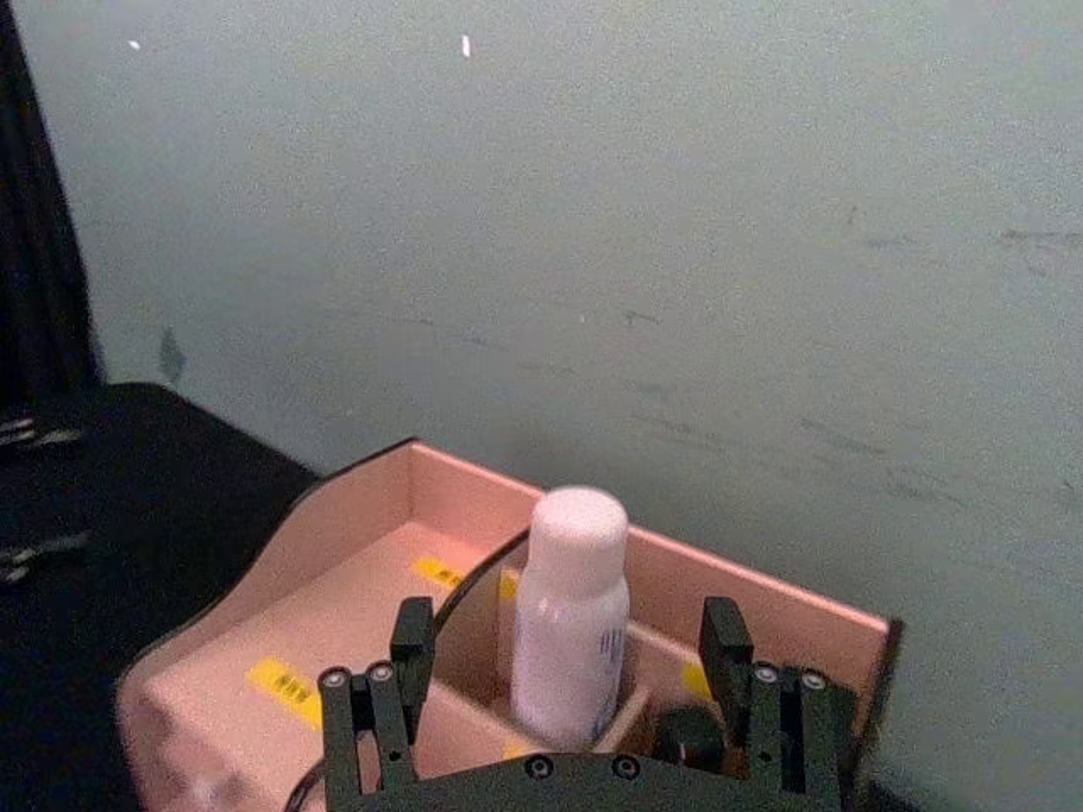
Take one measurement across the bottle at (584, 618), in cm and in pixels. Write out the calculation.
True size: about 4.1 cm
Edge pixels: (517, 614), (626, 621)
Apparent size = sqrt((626 - 517)^2 + (621 - 614)^2) = 109 px
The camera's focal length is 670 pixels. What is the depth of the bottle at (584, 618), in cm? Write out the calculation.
Depth = focal length * true size / apparent size = 670 * 4.1 / 109 = 25.2 cm
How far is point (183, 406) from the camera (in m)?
0.767
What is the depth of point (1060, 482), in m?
0.277
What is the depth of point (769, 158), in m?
0.309
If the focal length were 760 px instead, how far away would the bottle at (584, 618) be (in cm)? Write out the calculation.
Depth = focal length * true size / apparent size = 760 * 4.1 / 109 = 28.6 cm
